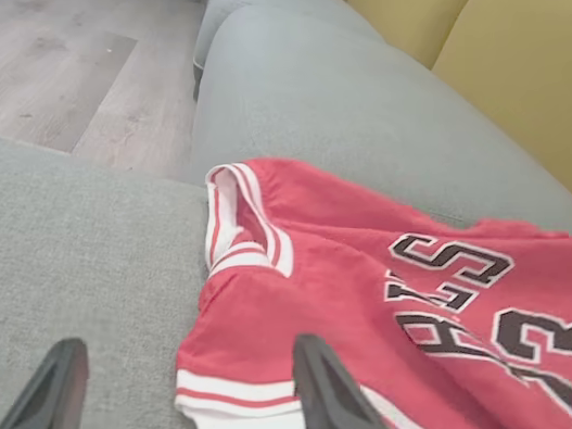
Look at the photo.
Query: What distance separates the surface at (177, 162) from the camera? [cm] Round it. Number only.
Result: 138
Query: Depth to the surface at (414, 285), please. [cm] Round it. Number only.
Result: 35
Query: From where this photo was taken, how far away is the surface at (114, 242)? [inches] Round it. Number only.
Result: 12
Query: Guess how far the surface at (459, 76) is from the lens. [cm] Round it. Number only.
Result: 152
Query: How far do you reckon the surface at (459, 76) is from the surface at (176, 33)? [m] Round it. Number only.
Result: 1.58
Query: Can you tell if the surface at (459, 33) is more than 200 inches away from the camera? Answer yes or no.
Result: no
